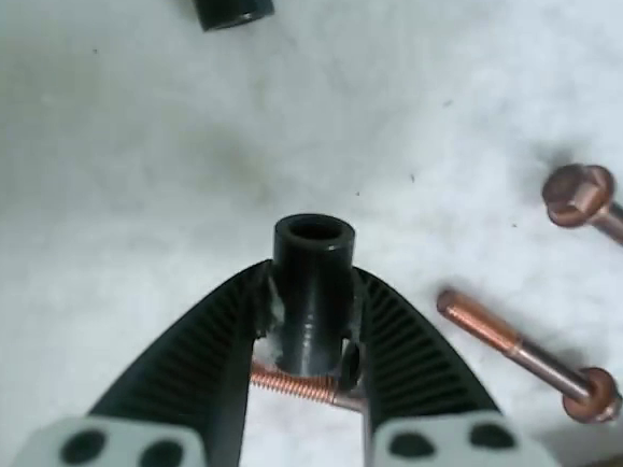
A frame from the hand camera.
distance from the spot at pixel (321, 57) to the bolt at (520, 345) (cm) = 10.6
distance from the spot at pixel (90, 220) to the upright sleeve at (313, 254) (cm) = 6.5
distance from the spot at pixel (451, 397) to the spot at pixel (463, 94) (cm) = 8.6
distance from the spot at pixel (504, 70) to the spot at pixel (155, 278) (cm) = 11.6
distant one of the upright sleeve at (313, 254), the bolt at (520, 345) = bolt
